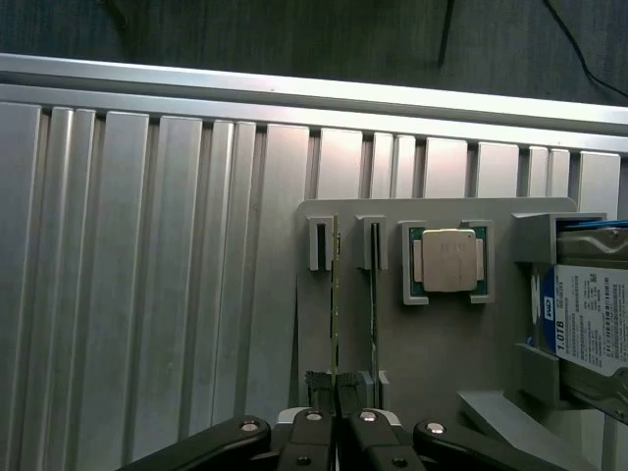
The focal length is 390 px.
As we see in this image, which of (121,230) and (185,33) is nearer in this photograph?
(121,230)

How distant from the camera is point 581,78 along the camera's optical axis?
1.176 metres

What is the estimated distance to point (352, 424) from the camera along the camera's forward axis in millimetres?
105

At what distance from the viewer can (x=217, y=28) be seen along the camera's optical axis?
115.6 centimetres

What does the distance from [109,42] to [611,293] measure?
1358 millimetres

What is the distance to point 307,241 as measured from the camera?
26.2 cm

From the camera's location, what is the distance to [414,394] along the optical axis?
276 millimetres

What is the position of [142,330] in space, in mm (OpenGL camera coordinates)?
(-125, -66, -281)

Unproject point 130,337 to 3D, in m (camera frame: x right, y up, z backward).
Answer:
(-0.133, -0.071, -0.281)

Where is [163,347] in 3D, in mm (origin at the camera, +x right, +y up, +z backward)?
(-109, -79, -281)

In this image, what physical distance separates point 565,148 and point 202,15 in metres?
1.184

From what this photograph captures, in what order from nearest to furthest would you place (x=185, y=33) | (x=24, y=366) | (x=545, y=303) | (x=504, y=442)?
1. (x=504, y=442)
2. (x=545, y=303)
3. (x=24, y=366)
4. (x=185, y=33)

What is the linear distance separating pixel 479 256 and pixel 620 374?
0.329 ft

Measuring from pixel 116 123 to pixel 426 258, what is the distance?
0.245m

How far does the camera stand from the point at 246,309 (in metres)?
0.283

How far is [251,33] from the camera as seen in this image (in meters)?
1.158

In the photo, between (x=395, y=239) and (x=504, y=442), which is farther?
(x=395, y=239)

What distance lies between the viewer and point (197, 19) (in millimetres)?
1157

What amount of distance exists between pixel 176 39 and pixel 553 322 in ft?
4.100

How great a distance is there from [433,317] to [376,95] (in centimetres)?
16.8

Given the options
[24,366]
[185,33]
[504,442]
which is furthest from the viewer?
[185,33]

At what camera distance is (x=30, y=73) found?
282mm

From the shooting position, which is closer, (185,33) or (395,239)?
(395,239)
